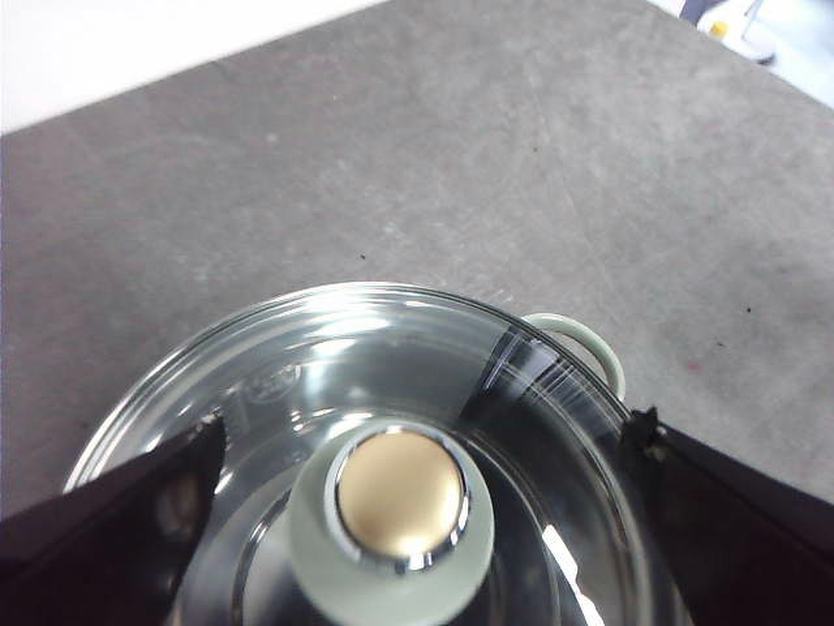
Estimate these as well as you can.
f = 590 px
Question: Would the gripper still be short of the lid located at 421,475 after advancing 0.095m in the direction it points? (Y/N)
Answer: N

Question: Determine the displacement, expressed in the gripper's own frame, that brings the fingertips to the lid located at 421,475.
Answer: left: 0.002m, then down: 0.045m, then forward: 0.047m

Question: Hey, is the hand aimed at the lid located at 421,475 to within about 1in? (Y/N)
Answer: N

